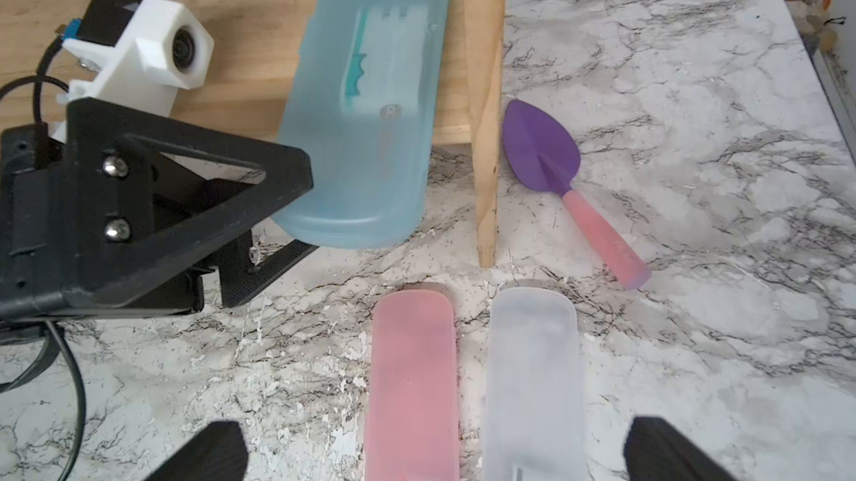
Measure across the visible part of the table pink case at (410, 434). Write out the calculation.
Physical size ≈ 7.8 cm
Opposite edges: (364, 434), (459, 434)
Size in the image = 459 − 364 = 95 px
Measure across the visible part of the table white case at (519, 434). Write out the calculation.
Physical size ≈ 8.0 cm
Opposite edges: (482, 434), (584, 435)
Size in the image = √((584 − 482)² + (435 − 434)²) = 102 px
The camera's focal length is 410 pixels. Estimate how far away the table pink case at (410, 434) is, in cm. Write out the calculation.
Depth = focal length × physical size ÷ size in the image = 410 × 7.8 ÷ 95 = 33.7 cm
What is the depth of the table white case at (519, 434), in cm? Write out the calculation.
Depth = focal length × physical size ÷ size in the image = 410 × 8.0 ÷ 102 = 32.2 cm
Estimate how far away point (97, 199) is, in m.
0.136
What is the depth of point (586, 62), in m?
0.482
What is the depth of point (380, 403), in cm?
34.6
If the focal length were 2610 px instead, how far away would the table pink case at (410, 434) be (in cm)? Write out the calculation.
Depth = focal length × physical size ÷ size in the image = 2610 × 7.8 ÷ 95 = 214.3 cm
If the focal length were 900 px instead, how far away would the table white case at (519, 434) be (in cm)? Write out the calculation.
Depth = focal length × physical size ÷ size in the image = 900 × 8.0 ÷ 102 = 70.6 cm
